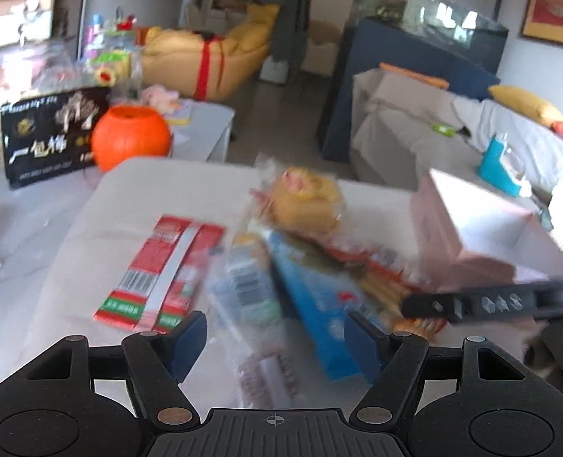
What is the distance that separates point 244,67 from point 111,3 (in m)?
2.13

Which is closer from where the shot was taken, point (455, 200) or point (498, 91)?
point (455, 200)

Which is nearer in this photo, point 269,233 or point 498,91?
point 269,233

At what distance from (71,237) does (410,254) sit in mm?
355

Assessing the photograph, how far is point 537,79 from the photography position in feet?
4.39

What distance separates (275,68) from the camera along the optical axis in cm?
368.7

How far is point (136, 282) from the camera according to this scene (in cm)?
23.0

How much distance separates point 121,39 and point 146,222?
3.45m

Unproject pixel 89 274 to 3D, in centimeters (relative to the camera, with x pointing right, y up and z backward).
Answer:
(-15.1, -3.6, -23.4)

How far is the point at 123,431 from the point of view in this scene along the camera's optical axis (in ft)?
0.17

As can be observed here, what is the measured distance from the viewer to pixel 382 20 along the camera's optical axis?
5.494 ft

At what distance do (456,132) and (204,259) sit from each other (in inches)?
68.29

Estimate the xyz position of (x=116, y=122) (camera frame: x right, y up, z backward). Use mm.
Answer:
(-281, 183, -511)

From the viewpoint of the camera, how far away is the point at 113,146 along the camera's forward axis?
1.684ft

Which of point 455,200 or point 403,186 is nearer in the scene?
point 455,200

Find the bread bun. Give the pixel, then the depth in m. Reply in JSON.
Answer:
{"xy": [307, 200], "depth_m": 0.279}

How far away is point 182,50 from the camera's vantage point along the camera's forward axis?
58.17 inches

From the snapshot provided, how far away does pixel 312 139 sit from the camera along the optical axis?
231.9cm
